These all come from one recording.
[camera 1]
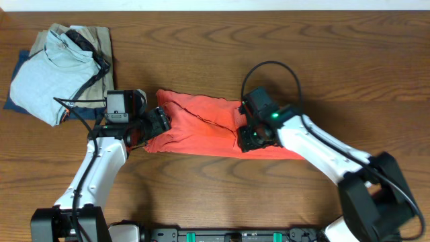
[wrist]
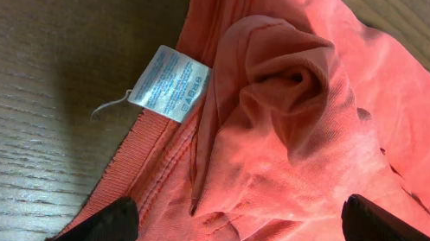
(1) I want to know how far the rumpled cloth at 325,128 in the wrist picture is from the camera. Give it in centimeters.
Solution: Around 12.8 centimetres.
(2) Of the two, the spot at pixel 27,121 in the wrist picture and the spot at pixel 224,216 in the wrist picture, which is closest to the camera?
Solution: The spot at pixel 27,121 in the wrist picture.
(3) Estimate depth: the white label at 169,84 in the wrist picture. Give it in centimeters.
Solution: Around 14.0 centimetres.
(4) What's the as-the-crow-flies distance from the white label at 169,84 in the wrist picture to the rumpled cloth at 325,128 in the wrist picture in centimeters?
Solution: Around 7.8 centimetres.
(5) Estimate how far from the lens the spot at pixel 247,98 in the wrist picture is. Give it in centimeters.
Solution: Around 13.9 centimetres.
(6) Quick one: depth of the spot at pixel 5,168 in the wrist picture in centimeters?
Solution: Around 13.3 centimetres.
